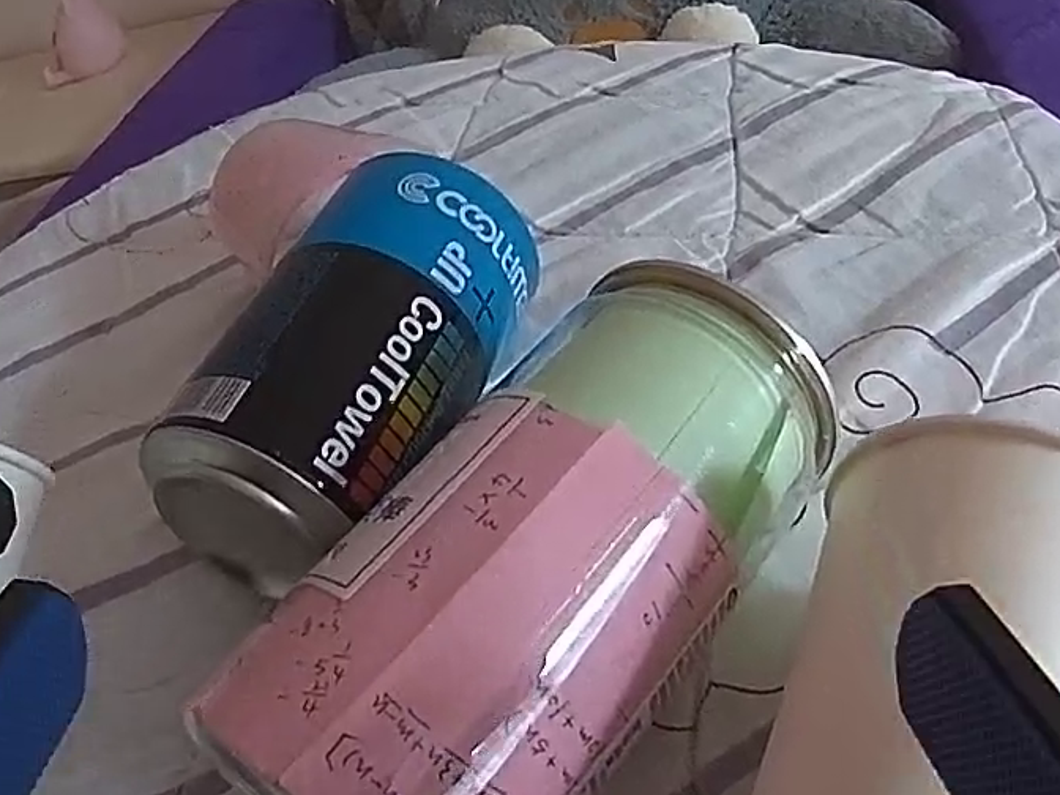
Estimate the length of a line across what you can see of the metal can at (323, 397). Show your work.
Real size: about 12.2 cm
Opposite edges: (200, 551), (495, 186)
Size in the image = sqrt((495 - 200)^2 + (551 - 186)^2) = 469 px
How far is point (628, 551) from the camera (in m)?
0.161
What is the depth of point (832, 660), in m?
0.140
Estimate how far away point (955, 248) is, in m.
0.279
